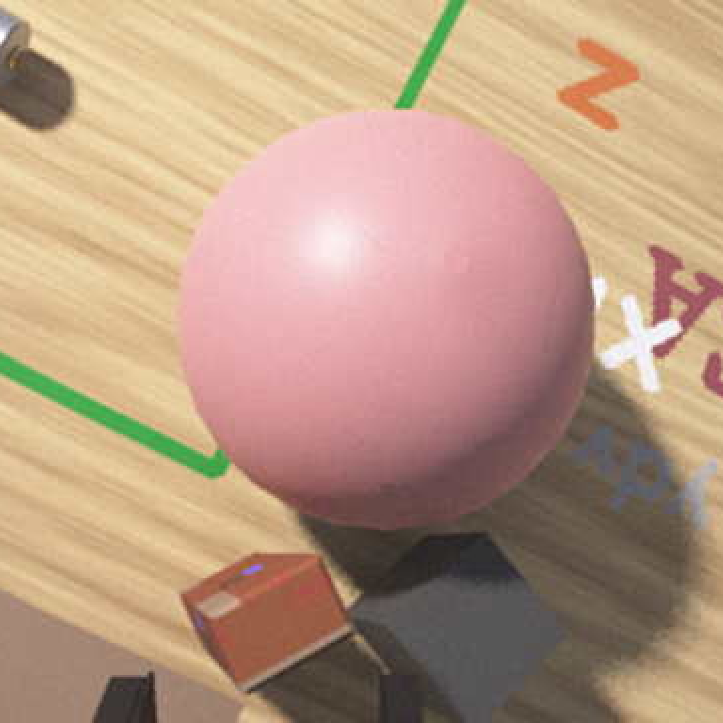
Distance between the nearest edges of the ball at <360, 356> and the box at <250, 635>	0.007 meters
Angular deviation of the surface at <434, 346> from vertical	67 deg
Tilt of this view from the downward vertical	18 deg
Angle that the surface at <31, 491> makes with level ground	0 deg
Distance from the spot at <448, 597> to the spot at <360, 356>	0.050 meters
